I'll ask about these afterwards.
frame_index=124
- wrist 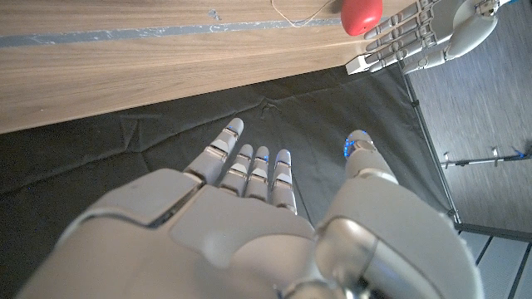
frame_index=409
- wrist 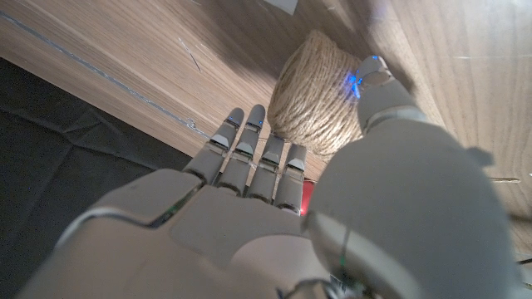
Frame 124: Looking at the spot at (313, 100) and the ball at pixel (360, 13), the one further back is the spot at (313, 100).
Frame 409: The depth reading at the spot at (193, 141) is 468 mm.
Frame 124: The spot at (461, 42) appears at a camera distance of 322 mm.
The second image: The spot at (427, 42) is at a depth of 118 mm.
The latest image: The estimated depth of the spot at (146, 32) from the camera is 193 mm.
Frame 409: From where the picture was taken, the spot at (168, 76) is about 252 mm away.
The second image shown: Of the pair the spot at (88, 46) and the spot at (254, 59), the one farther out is the spot at (88, 46).
